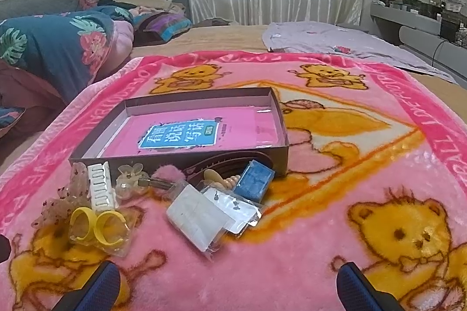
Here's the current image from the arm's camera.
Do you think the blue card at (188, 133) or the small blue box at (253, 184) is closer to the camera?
the small blue box
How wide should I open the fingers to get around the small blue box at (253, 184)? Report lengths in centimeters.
approximately 3.2 centimeters
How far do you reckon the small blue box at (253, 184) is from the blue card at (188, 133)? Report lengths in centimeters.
approximately 18.8 centimeters
